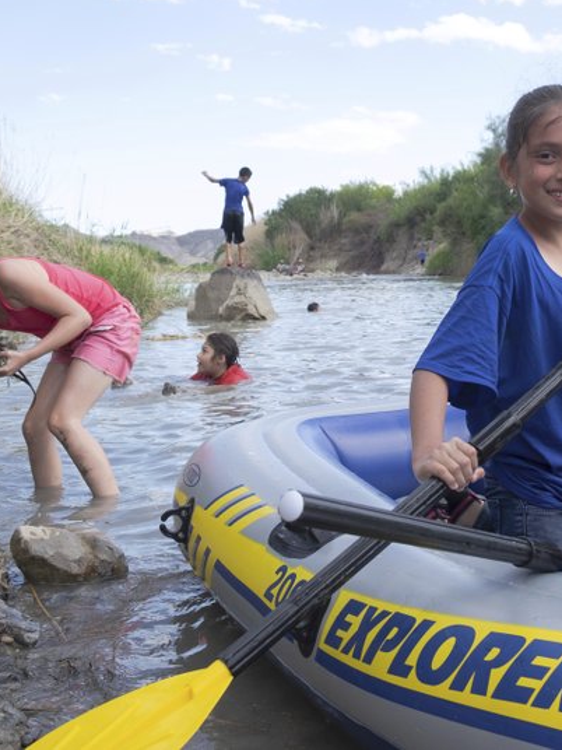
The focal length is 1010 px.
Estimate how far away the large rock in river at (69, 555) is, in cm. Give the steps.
Edge pixels: (11, 554), (124, 555)
Real size ≈ 33.7 cm
Size in pixels = √((124 − 11)² + (555 − 554)²) = 113 px
Depth = focal length × real size ÷ size in pixels = 1010 × 33.7 ÷ 113 = 301.2 cm
